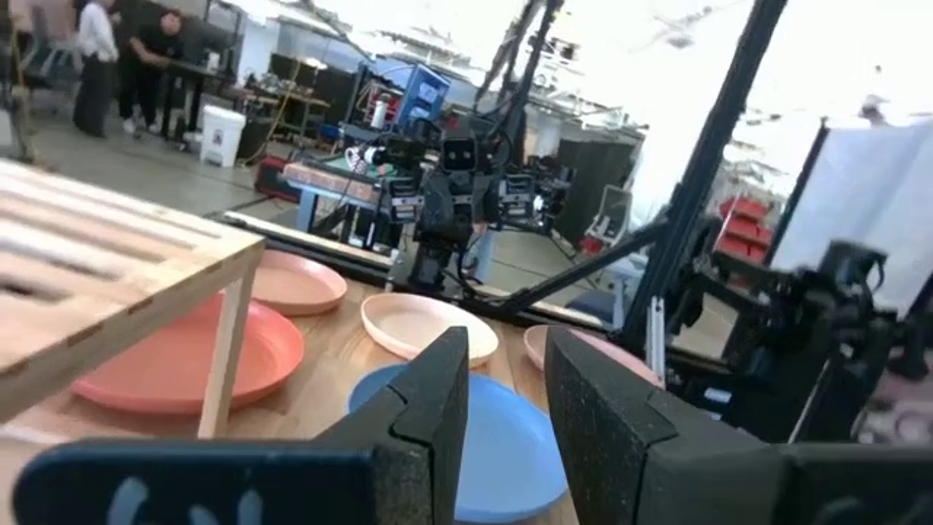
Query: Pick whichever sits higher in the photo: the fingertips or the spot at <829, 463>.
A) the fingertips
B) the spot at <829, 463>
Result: A) the fingertips
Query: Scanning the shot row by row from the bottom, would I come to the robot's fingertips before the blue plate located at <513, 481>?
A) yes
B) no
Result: B) no
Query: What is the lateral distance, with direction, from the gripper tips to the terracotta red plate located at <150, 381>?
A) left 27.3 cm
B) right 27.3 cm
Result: A) left 27.3 cm
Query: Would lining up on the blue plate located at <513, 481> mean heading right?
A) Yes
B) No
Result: A) Yes
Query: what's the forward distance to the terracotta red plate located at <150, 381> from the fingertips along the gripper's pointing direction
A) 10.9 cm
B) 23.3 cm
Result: B) 23.3 cm
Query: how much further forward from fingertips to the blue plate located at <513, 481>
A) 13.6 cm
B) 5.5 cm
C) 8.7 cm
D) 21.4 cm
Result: D) 21.4 cm
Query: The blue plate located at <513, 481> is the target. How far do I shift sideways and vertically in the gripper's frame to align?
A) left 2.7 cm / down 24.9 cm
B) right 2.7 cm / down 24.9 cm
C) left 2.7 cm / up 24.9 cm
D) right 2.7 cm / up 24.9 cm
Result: B) right 2.7 cm / down 24.9 cm
